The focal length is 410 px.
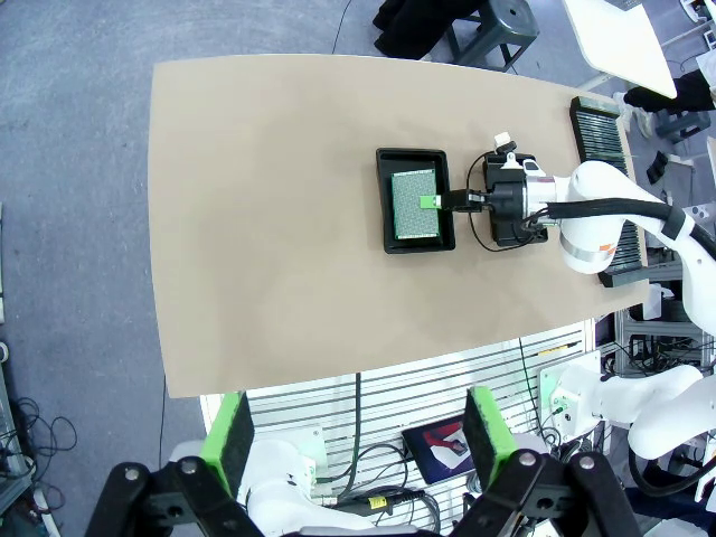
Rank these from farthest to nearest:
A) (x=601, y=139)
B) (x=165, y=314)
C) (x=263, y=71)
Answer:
(x=601, y=139), (x=263, y=71), (x=165, y=314)

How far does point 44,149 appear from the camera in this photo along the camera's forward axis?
1.239m

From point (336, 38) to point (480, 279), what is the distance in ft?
4.621

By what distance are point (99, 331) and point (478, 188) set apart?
1.403 metres

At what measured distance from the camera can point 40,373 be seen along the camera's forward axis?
122.6 centimetres

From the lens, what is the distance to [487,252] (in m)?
0.778

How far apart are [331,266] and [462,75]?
1.670 feet

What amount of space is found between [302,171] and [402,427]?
589 mm

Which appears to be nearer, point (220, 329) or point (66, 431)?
point (220, 329)

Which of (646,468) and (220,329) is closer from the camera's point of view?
(220,329)

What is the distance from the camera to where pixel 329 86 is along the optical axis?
27.40 inches

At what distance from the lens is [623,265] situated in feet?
2.861

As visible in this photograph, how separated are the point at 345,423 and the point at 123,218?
1148mm

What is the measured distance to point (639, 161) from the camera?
7.513ft

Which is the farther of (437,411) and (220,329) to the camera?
(437,411)

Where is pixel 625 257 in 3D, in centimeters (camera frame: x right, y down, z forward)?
(68.9, -4.2, 87.7)

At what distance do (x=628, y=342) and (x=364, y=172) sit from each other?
1959 millimetres

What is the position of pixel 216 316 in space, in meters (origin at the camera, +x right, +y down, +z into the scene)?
(-0.232, 0.069, 0.629)

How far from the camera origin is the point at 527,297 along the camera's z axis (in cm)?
80.4

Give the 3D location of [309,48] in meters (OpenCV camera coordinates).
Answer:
(-0.215, -0.992, 1.575)

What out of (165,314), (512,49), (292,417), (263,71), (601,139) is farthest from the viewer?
(512,49)

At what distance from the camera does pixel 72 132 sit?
127.7cm

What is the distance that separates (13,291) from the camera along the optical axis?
3.944 ft
